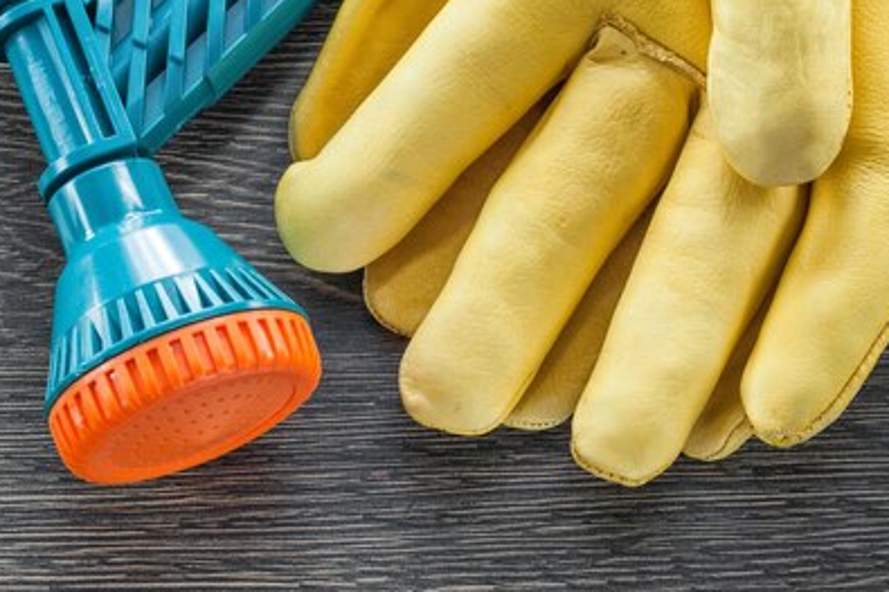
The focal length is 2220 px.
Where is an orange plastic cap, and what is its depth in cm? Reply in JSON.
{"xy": [185, 397], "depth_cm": 44.5}
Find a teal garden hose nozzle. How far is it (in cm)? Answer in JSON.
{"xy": [100, 187], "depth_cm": 47.0}
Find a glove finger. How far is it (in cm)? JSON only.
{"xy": [500, 57], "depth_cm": 47.2}
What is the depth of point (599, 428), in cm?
46.7
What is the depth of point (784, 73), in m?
0.436
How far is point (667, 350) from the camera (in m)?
0.461
